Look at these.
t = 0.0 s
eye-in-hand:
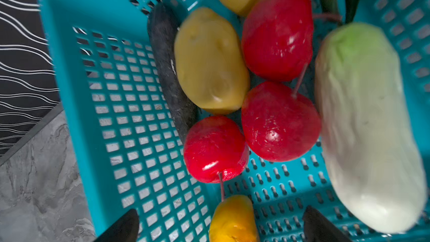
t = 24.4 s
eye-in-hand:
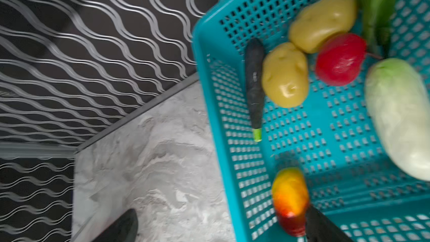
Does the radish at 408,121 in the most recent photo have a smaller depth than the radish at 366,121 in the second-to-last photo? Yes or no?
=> No.
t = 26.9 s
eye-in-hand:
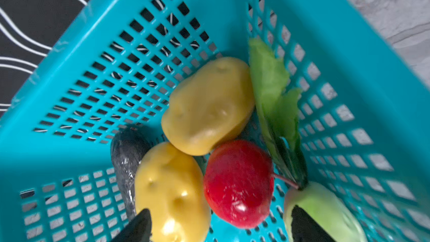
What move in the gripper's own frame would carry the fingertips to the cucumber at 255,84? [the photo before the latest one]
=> Right 0.058 meters / up 0.011 meters / forward 0.217 meters.
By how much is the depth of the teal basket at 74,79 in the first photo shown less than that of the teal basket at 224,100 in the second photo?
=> 0.126 meters.
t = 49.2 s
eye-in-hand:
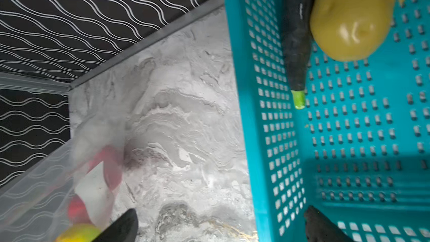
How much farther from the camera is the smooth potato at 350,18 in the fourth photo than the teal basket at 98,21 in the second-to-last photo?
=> 0.046 meters.
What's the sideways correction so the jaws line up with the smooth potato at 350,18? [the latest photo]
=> Right 0.118 meters.
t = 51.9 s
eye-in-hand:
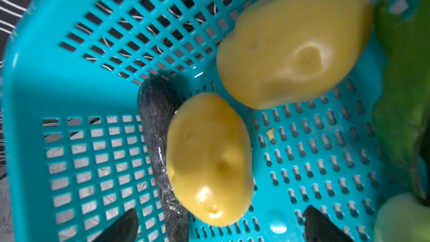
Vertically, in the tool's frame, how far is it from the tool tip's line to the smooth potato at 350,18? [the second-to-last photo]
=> Up 0.096 meters.
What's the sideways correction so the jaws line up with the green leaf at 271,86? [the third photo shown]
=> Right 0.028 meters.
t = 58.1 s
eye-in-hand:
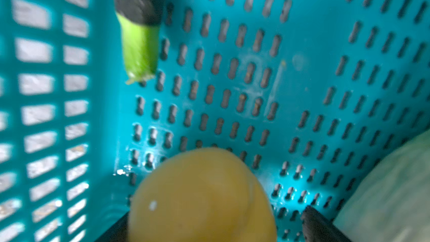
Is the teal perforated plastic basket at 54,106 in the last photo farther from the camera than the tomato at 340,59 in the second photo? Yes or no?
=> No.
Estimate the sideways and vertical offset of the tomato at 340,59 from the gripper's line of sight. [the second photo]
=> Right 0.148 meters / up 0.057 meters.
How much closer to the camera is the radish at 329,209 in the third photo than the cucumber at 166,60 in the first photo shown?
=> 0.073 meters.
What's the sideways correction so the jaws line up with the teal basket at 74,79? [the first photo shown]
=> Left 0.117 meters.
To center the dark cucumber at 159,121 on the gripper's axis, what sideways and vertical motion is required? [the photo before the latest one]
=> Left 0.051 meters / up 0.023 meters.
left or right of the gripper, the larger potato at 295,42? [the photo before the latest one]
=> Right.
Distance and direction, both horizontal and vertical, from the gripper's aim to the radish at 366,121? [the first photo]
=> Right 0.089 meters / up 0.041 meters.
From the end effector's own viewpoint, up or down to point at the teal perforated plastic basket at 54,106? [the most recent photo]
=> Up.
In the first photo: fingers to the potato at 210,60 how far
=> 0.107 meters.
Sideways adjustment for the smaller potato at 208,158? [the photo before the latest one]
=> Left 0.007 meters.
